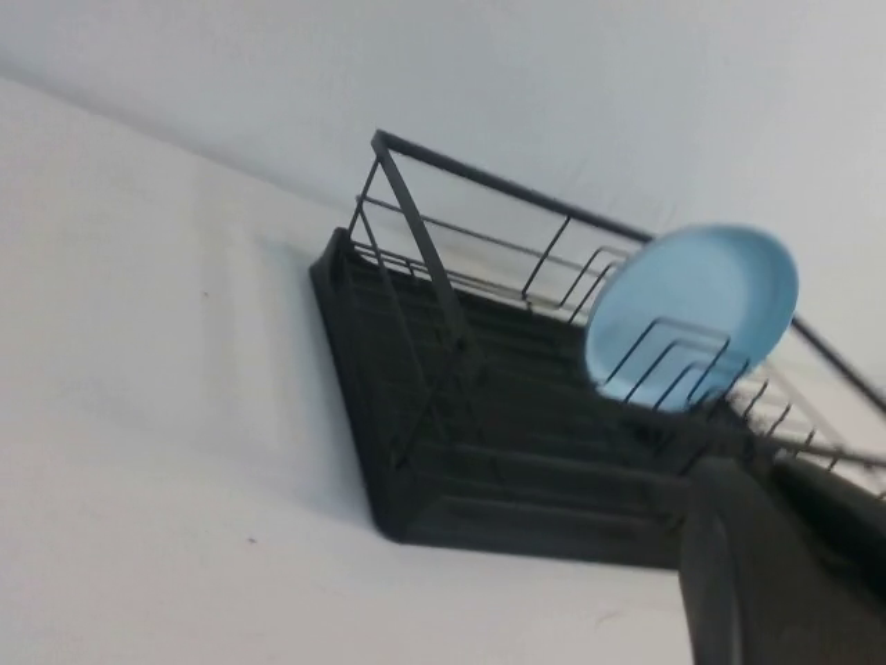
How about the plate at (692, 312), does it exceed 40 centimeters across? Return a boolean.
=> False
What's the distance to the plate at (692, 312) from the camera position in centimeters? Just the number.
=> 68.5
